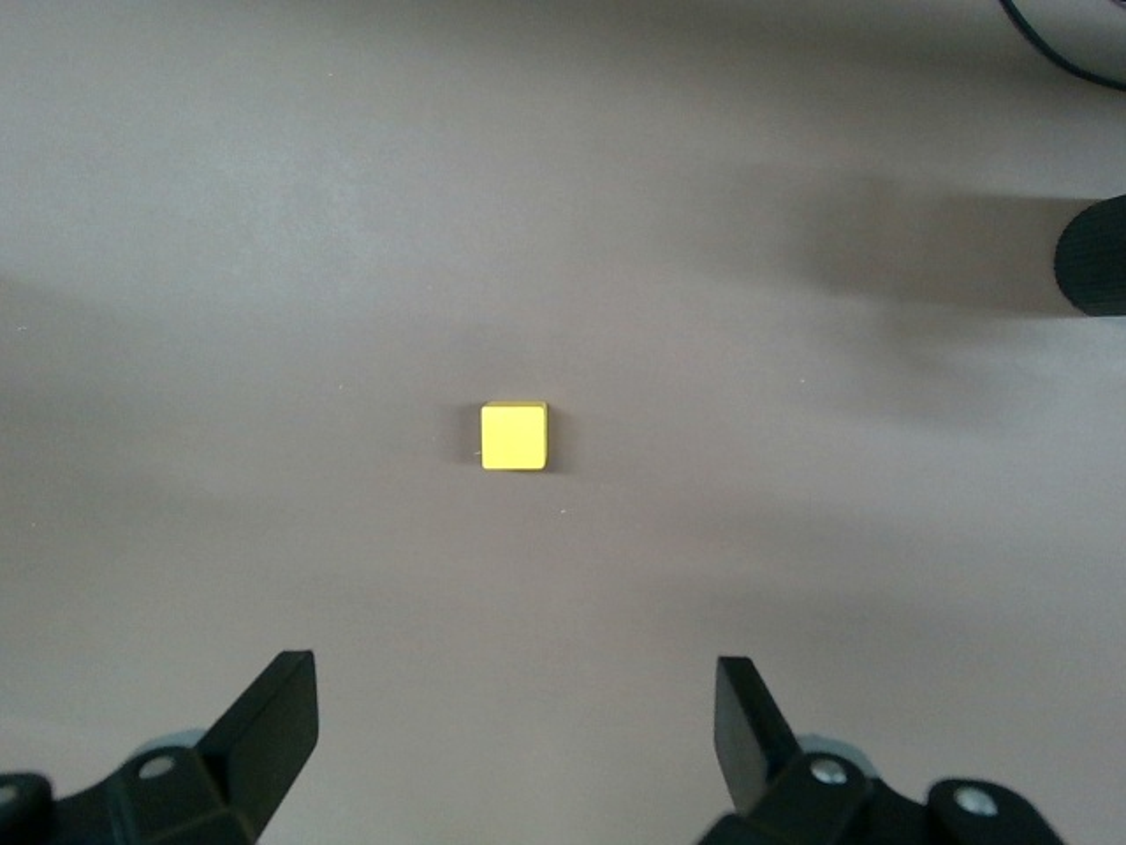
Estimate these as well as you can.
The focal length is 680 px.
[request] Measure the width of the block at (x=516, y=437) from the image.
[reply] 5.4 centimetres
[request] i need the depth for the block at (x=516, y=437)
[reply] 53.6 centimetres
